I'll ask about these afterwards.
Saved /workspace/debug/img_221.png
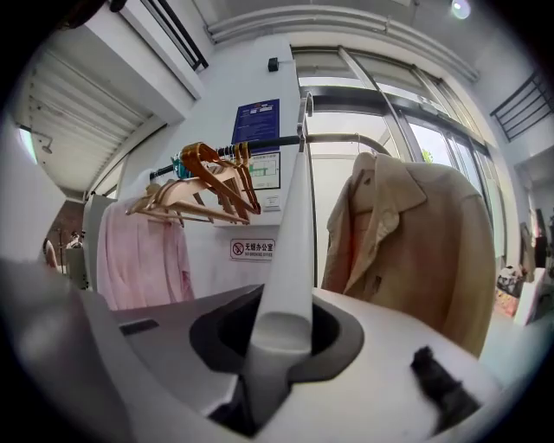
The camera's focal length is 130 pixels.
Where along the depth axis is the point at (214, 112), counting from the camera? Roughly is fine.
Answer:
about 832 millimeters
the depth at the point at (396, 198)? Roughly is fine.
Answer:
about 164 millimeters
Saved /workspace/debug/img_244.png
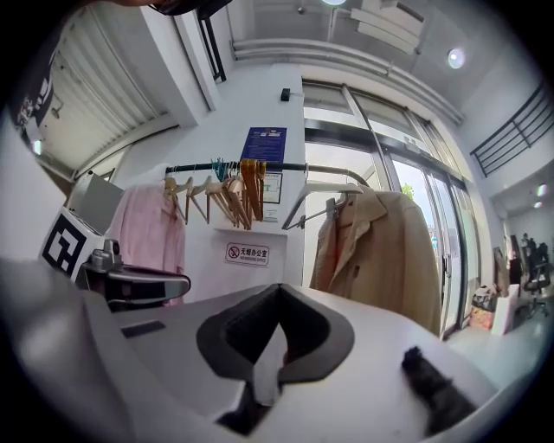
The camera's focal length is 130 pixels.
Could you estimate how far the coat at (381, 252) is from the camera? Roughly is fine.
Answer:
about 241 millimeters
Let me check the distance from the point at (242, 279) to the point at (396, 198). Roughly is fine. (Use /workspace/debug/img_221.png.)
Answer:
about 704 millimeters
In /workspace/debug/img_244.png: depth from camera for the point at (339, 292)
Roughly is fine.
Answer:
about 320 millimeters
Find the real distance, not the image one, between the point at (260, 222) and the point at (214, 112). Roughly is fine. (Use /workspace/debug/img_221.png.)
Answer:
about 1019 millimeters
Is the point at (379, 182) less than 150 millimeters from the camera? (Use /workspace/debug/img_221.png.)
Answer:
no
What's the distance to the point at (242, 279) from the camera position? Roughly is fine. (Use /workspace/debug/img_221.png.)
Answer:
about 647 millimeters
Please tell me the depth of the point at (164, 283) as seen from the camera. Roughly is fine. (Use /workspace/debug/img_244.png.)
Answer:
about 118 millimeters
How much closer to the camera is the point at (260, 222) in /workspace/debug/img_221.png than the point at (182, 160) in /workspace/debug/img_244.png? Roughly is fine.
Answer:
327 millimeters
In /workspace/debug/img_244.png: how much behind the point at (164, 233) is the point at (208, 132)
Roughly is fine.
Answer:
about 544 millimeters
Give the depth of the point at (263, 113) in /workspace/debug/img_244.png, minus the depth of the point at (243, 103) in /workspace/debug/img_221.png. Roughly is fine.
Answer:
252 millimeters
